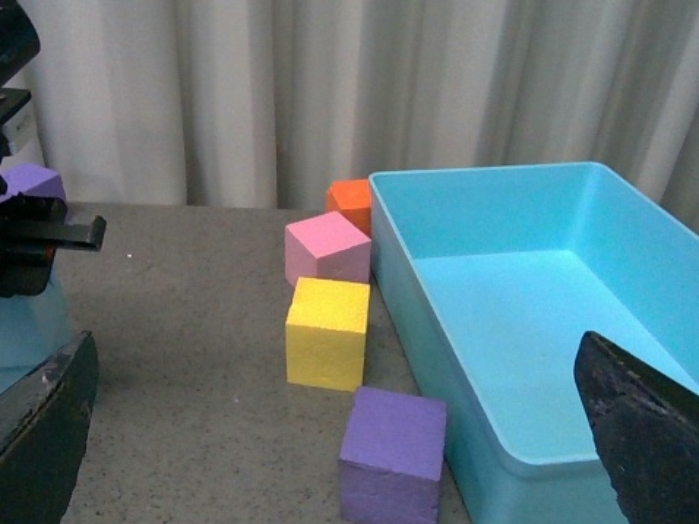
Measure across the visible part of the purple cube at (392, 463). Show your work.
True size ≈ 5.7 cm
Edges: (339, 459), (442, 468)
Size in the image = √((442 - 339)² + (468 - 459)²) = 103 px
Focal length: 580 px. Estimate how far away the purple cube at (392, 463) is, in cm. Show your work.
Distance = focal length · true size / size in the image = 580 · 5.7 / 103 = 32.1 cm
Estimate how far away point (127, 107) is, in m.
0.642
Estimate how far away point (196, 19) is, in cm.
62.4
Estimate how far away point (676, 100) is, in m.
0.619
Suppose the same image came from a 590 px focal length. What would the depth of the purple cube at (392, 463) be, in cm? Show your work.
Distance = focal length · true size / size in the image = 590 · 5.7 / 103 = 32.7 cm
